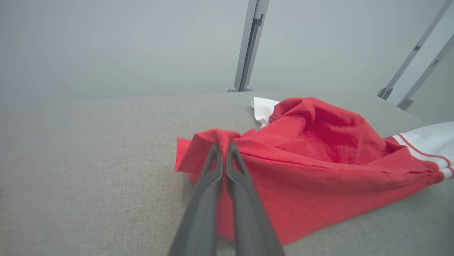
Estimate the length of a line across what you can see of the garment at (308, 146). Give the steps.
True size ≈ 16.2 cm
Endpoints: (291, 98), (336, 222)
Size in pixels = √((336 − 291)² + (222 − 98)²) = 132 px
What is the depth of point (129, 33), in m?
0.486
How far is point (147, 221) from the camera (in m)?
0.166
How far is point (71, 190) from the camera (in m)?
0.179
